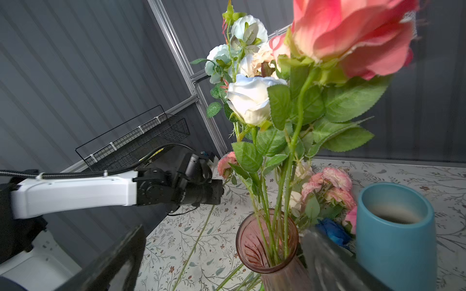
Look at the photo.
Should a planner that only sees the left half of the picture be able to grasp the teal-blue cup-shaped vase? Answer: no
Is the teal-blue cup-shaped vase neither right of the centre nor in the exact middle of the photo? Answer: no
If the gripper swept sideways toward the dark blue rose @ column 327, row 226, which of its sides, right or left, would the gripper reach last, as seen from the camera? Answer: right
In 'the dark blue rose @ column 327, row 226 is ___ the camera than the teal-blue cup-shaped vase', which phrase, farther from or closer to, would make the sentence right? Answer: farther from
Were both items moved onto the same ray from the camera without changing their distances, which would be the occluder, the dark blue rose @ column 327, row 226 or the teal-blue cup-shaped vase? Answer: the teal-blue cup-shaped vase
